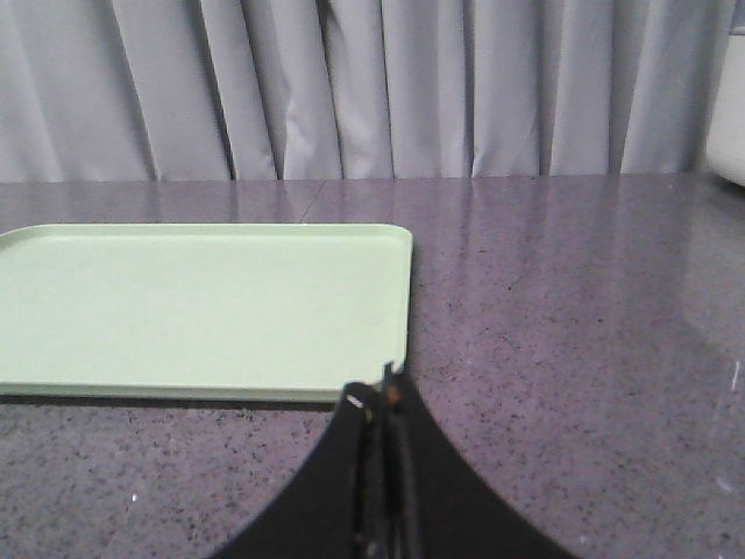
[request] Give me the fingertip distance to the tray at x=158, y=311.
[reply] The tray at x=158, y=311 lies roughly 12.3 inches from the fingertips.
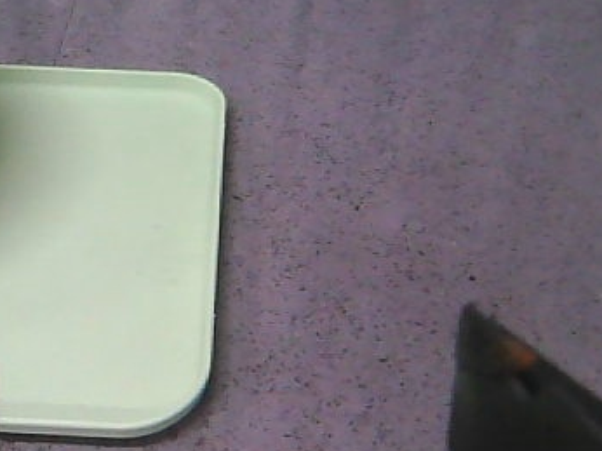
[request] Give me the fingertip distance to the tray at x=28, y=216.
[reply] The tray at x=28, y=216 lies roughly 13.2 inches from the fingertips.
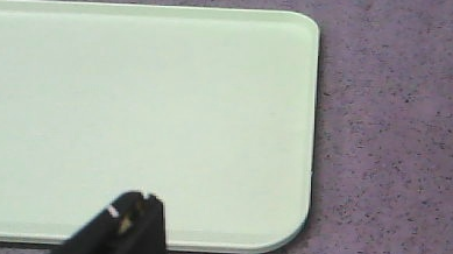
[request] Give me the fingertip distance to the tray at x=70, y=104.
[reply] The tray at x=70, y=104 lies roughly 14.6 inches from the fingertips.
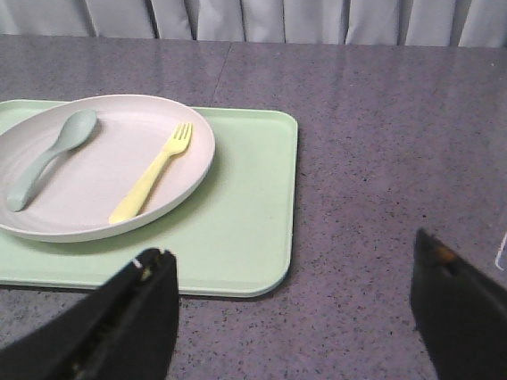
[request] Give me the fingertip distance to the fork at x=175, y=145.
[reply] The fork at x=175, y=145 lies roughly 15.1 inches from the fingertips.
